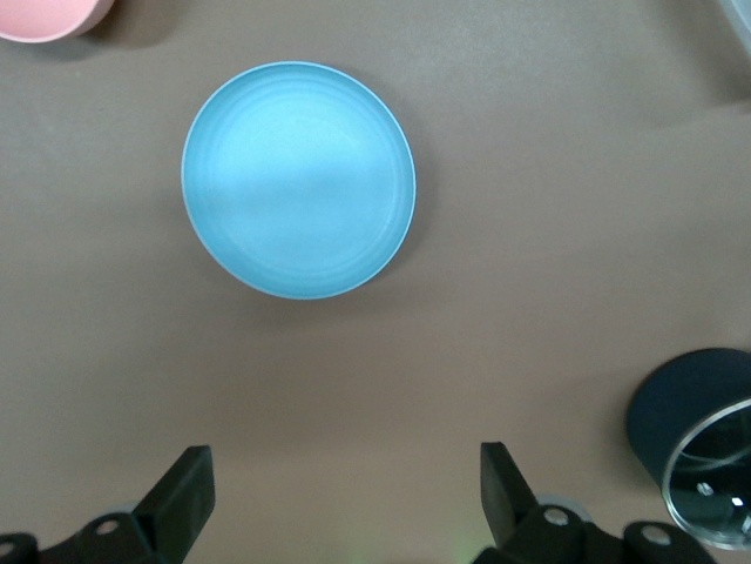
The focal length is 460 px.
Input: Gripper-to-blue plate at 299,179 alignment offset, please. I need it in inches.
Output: left: 2.2 in, up: 4.9 in
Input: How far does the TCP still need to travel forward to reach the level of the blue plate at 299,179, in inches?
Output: 10.2 in
